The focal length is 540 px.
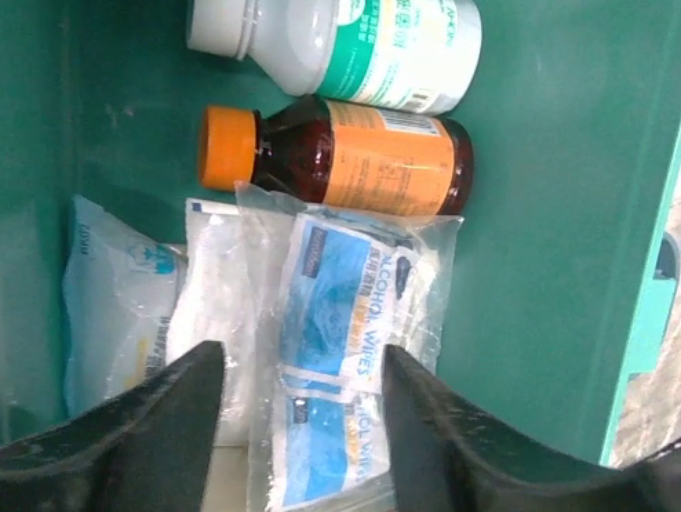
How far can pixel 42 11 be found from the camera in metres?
0.142

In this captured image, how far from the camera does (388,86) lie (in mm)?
194

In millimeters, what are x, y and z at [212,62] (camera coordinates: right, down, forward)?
(-48, -72, 205)

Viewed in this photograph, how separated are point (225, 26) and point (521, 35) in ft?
0.322

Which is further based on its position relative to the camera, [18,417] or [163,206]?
[163,206]

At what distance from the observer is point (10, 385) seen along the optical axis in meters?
0.108

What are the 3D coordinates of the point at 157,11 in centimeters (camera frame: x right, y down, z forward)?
(-6.5, -8.7, 19.5)

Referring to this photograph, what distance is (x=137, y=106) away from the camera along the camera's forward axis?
0.199 m

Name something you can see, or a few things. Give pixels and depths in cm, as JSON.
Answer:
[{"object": "orange cap", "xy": [229, 146], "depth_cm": 18.1}, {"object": "white bottle", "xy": [348, 32], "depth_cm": 17.9}, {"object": "white packet", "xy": [119, 313], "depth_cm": 18.4}]

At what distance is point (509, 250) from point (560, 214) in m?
0.025

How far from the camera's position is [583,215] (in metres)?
0.160

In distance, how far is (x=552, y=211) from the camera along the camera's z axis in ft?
0.565

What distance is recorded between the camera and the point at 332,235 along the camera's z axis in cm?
17.0

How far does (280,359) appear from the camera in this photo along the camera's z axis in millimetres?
176

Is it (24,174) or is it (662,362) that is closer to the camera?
(24,174)

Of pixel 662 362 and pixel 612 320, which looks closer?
pixel 612 320

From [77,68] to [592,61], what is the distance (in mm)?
166

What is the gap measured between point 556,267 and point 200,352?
11.1cm
